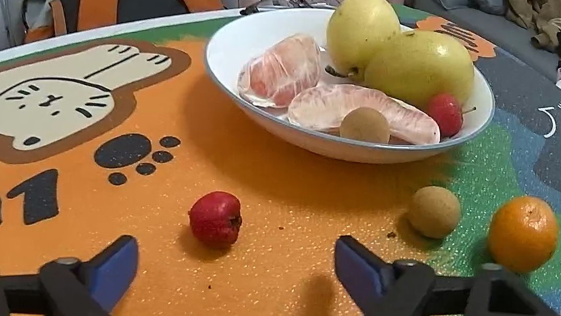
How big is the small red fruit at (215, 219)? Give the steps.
Physical span ≈ 2.6 cm
Edges: (215, 191), (215, 249)
Apparent span = 249 - 191 = 58 px
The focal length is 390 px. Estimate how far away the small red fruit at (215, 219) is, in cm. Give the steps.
Distance = focal length · physical span / apparent span = 390 · 2.6 / 58 = 17.5 cm
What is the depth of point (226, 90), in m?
0.211
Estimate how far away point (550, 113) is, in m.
0.286
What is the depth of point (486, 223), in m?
0.186
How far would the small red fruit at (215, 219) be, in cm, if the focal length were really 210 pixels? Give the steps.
Distance = focal length · physical span / apparent span = 210 · 2.6 / 58 = 9.4 cm
